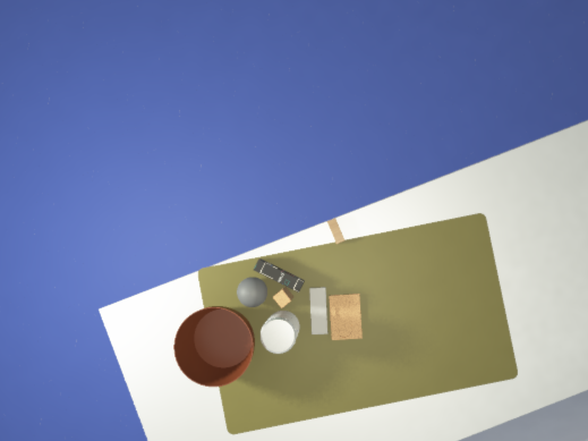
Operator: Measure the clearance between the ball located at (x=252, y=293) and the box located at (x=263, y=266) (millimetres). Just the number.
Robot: 12
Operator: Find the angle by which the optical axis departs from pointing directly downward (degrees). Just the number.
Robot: 5
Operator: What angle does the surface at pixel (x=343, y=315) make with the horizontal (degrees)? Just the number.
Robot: 1
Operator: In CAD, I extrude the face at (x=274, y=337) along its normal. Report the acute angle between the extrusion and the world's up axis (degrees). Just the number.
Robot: 0
